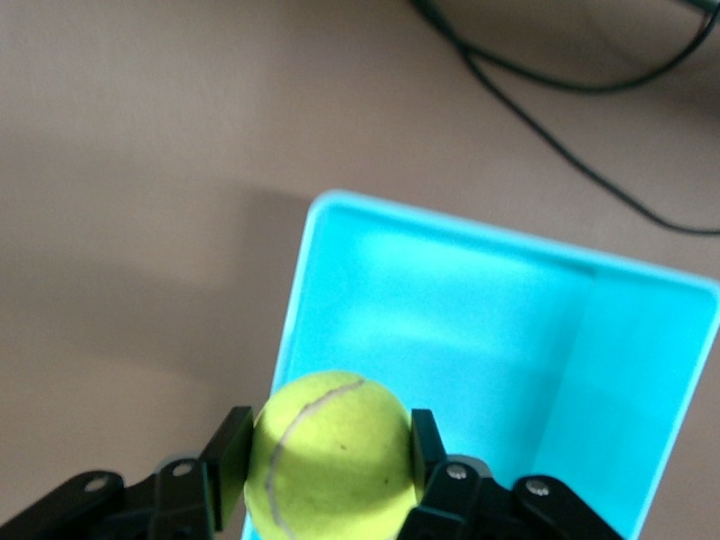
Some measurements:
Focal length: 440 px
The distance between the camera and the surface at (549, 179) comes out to 0.33 meters.
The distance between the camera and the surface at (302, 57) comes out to 0.29 meters.
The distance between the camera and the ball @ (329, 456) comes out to 0.13 meters.
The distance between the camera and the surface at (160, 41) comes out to 0.28 meters.
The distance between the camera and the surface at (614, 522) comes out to 0.29 meters.
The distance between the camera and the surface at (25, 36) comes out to 0.27 meters.
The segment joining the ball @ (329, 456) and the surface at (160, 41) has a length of 0.28 meters.
